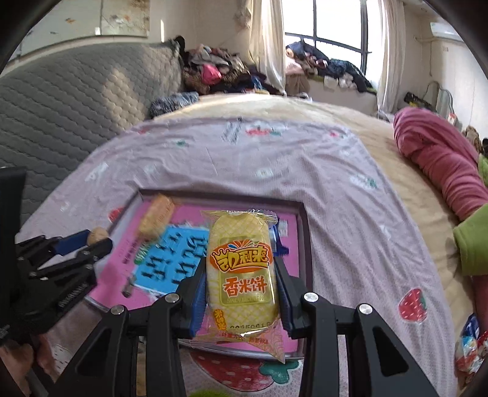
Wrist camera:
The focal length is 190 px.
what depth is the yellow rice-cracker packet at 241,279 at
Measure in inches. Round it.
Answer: 4 inches.
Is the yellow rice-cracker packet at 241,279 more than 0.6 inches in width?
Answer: Yep.
